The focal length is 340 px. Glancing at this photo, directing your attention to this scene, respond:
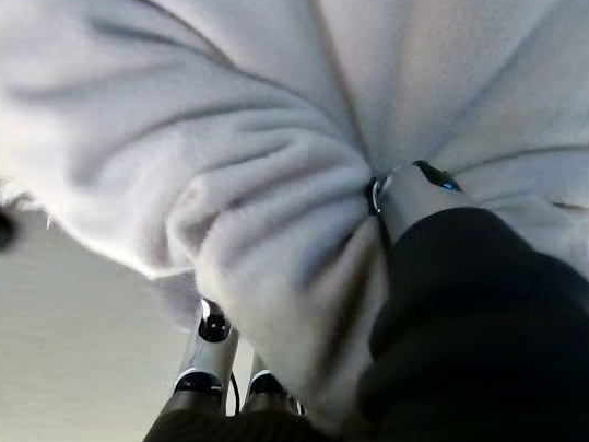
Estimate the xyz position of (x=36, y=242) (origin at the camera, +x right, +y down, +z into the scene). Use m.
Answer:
(-0.355, 0.030, 0.474)

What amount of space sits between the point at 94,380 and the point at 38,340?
0.110 meters

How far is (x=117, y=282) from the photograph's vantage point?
0.543 m

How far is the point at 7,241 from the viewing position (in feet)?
1.484

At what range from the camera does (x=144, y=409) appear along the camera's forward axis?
1.979ft

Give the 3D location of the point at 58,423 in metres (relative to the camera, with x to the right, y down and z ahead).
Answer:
(-0.370, 0.319, 0.524)

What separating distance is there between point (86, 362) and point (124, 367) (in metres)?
0.058

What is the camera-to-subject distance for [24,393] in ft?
1.613

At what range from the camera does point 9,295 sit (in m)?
0.465

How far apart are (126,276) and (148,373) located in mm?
190

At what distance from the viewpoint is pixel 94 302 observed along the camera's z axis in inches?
20.78

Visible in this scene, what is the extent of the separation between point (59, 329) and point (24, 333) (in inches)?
1.61

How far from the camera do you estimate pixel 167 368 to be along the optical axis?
2.023 ft

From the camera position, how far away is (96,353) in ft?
1.779

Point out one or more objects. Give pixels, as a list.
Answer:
- bunched cushion (233, 132)
